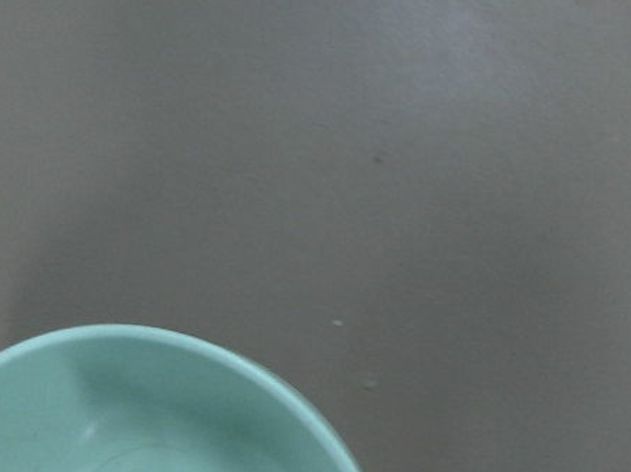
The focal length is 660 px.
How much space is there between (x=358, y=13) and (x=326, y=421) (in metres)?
0.186

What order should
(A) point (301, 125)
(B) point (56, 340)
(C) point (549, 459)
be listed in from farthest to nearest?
(A) point (301, 125) > (C) point (549, 459) > (B) point (56, 340)

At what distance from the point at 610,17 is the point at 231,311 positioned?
214mm

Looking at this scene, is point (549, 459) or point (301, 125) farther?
point (301, 125)

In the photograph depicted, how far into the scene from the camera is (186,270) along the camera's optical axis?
0.992 feet

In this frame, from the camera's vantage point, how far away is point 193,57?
31.3 cm

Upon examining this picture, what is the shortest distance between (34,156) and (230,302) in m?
0.118

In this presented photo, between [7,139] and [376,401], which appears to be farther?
[7,139]

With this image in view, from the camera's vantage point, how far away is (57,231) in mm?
312

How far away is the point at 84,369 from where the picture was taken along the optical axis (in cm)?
20.4

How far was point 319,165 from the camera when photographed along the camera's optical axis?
11.81 inches

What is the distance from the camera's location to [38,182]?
31.6 centimetres

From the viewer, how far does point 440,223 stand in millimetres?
290

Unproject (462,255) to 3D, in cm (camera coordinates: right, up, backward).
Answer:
(6.5, -0.9, -28.8)

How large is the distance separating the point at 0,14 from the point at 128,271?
0.468ft

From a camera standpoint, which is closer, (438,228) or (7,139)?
(438,228)

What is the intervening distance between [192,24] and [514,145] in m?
0.160

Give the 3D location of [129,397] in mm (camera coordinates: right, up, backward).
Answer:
(-60, -52, -213)

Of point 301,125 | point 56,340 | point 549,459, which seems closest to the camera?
point 56,340

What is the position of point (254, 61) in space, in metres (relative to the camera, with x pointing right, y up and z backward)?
(-0.028, 0.081, -0.309)

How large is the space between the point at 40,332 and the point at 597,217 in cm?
25.8

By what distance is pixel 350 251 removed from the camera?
0.294 m

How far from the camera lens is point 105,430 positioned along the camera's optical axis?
216mm
